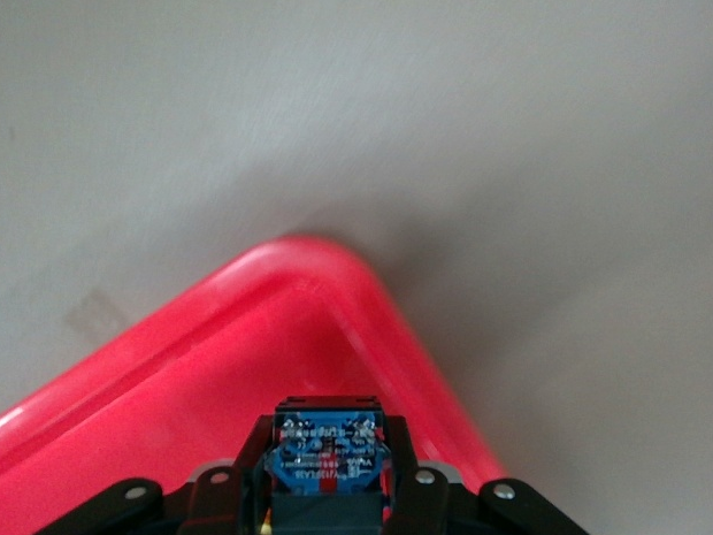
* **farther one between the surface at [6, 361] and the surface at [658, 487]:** surface at [658, 487]
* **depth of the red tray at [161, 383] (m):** 0.201
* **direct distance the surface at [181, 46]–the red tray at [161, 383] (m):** 0.143
